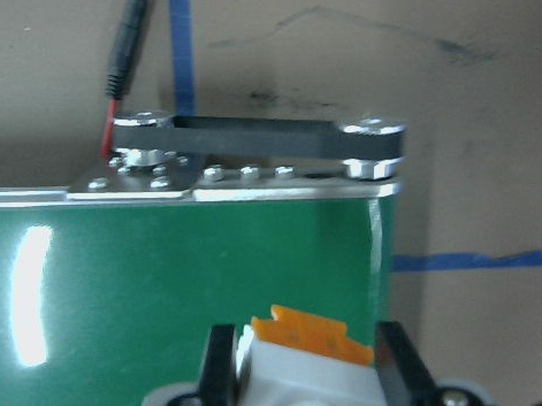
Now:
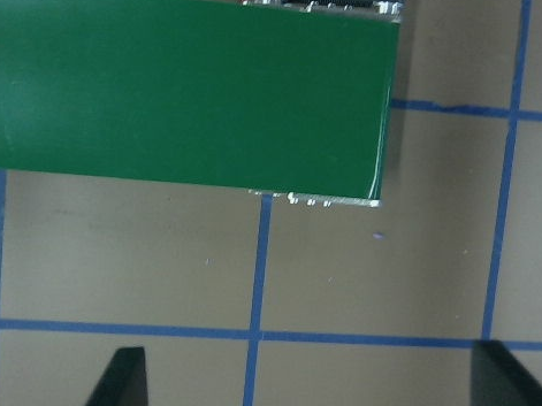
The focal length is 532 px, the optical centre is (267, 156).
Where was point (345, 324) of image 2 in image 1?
out of view
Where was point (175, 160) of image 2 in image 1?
out of view
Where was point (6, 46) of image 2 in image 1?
out of view
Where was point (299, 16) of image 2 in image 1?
[181, 209]
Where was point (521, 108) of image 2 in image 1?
out of view
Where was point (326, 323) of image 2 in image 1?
out of view
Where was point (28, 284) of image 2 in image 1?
out of view
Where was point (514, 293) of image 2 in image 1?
out of view
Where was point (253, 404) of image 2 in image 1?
out of view
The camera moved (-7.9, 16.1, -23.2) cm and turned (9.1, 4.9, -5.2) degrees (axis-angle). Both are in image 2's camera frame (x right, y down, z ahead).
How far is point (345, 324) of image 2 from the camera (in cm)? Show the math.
Same point in image 1: out of view, so can't triangulate
Depth ≈ 53.2 cm
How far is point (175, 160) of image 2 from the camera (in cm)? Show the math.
Same point in image 1: out of view, so can't triangulate
Depth ≈ 42.7 cm
